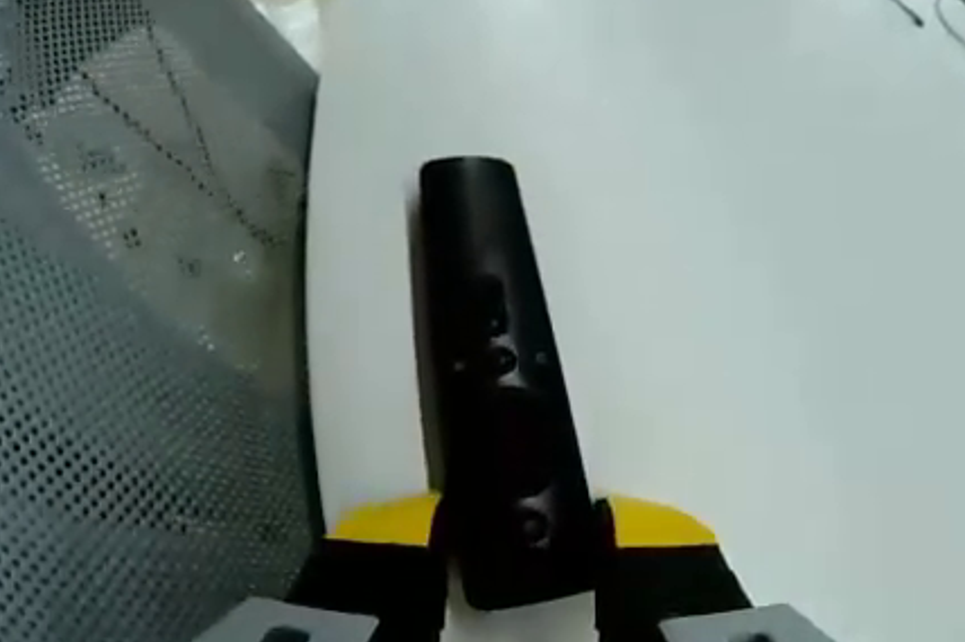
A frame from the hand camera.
- Is the width of the long black remote control located at (494,341) above 6 cm? Format: JSON
- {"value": false}
- Out of the long black remote control located at (494,341) and the white table located at (765,138), which one is the farther away? Format: JSON
- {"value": "white table"}
